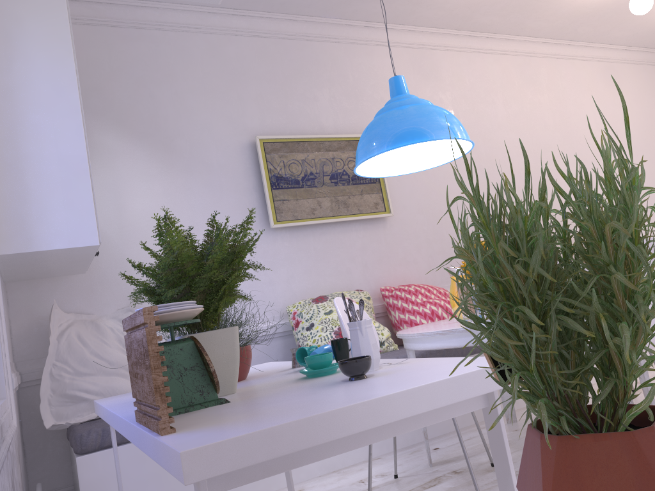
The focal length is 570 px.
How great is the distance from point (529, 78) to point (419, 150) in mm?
2910

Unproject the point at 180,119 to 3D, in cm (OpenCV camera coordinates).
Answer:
(-94, -80, 363)

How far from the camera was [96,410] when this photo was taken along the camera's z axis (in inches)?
82.0

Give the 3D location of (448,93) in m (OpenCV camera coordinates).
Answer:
(1.00, -1.27, 4.72)

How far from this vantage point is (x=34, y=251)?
2.26m

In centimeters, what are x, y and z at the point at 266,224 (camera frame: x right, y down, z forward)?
(-41, -14, 376)

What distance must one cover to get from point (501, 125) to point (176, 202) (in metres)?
2.94

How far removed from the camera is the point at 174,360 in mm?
1316

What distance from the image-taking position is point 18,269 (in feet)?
8.51

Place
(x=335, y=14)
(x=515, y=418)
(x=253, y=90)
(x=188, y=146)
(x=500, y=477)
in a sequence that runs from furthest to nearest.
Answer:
(x=335, y=14)
(x=253, y=90)
(x=188, y=146)
(x=515, y=418)
(x=500, y=477)

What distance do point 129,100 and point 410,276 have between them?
2267mm

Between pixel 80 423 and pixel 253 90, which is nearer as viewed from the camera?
pixel 80 423

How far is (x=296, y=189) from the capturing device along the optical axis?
384cm

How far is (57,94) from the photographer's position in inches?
94.9

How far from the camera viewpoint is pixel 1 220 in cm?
223

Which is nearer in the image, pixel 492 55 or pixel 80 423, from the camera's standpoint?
pixel 80 423

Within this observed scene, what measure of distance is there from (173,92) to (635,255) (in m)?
3.63

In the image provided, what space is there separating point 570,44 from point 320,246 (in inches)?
136

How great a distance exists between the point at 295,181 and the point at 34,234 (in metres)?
1.88

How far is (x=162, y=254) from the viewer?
1413 mm

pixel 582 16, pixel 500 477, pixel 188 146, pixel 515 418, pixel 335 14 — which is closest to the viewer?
pixel 500 477

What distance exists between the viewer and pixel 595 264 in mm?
378
